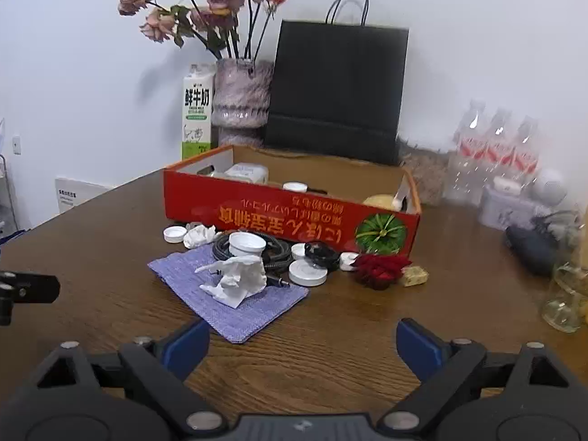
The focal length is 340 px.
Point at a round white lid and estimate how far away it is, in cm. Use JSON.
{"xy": [302, 272], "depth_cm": 34.0}
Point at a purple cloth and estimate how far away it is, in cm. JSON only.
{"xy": [259, 309], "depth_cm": 28.8}
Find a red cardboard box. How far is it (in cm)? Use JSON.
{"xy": [335, 217], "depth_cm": 37.3}
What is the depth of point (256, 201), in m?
0.387
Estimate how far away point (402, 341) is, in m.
0.125
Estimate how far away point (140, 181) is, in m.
0.588
